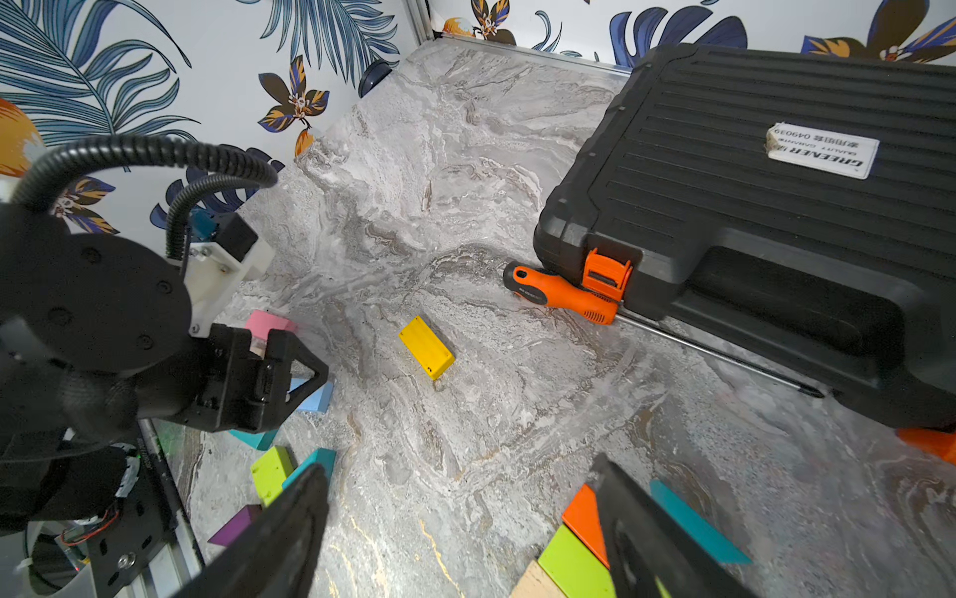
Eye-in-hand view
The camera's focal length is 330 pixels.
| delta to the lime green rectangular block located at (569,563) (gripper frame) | right: 7.2 cm; down: 16.9 cm; forward: 6.5 cm |
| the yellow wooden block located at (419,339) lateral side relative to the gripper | left |
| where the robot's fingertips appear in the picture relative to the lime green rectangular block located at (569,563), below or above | above |
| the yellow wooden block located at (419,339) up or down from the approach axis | down |
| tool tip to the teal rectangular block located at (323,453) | 25.7 cm |
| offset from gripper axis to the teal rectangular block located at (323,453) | left: 12.7 cm; down: 16.8 cm |
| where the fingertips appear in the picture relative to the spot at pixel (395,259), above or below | below |
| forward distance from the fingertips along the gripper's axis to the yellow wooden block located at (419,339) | 22.1 cm |
